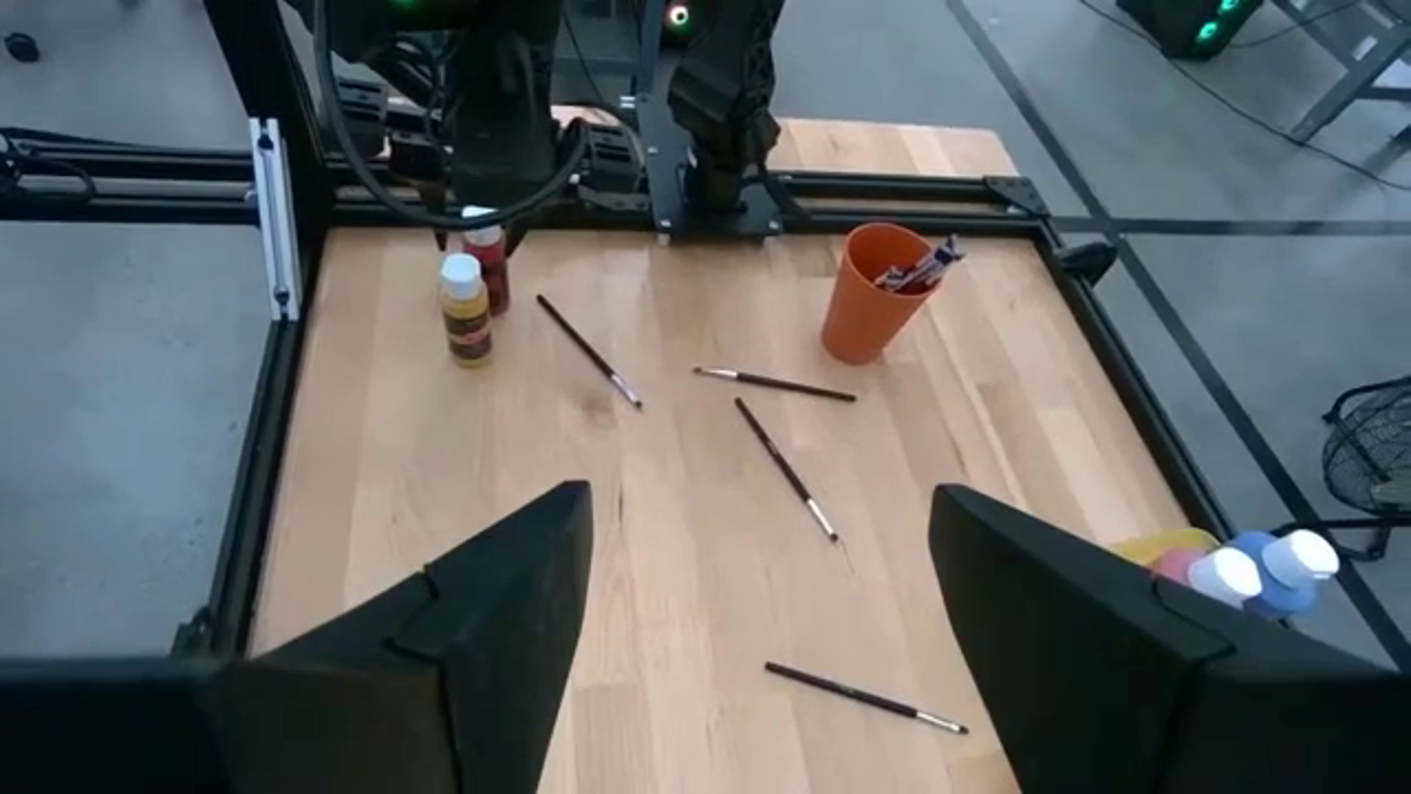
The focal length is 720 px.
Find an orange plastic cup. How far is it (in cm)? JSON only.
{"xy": [869, 312], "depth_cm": 57.9}
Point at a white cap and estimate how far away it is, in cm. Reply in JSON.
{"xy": [1301, 554], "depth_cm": 40.4}
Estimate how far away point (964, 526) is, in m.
0.094
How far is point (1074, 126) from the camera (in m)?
2.583
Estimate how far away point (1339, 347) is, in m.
2.114
